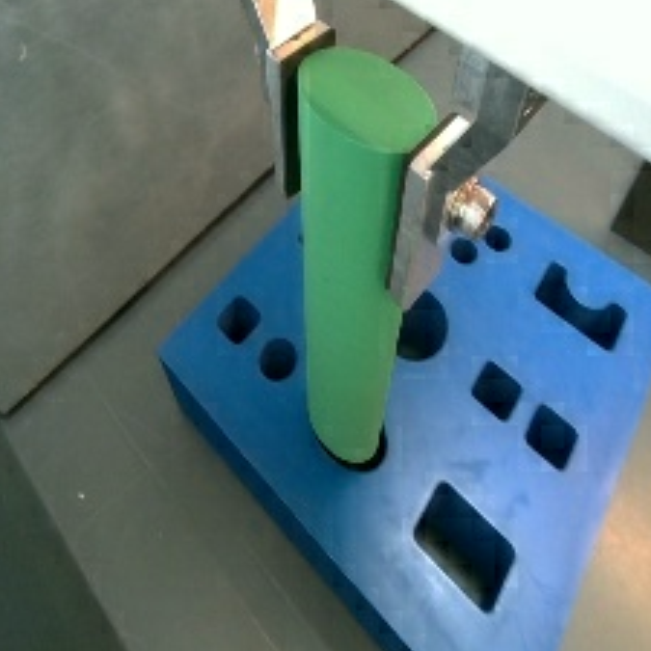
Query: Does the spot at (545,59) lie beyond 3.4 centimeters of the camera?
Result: yes
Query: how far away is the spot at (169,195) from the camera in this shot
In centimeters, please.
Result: 34.9 centimeters.
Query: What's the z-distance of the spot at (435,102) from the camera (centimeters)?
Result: It's 45.4 centimeters away.
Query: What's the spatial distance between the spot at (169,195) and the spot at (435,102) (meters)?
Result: Estimated: 0.272 meters.
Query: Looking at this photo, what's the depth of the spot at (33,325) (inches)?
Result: About 11.8 inches.
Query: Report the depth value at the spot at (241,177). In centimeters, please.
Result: The depth is 38.3 centimeters.
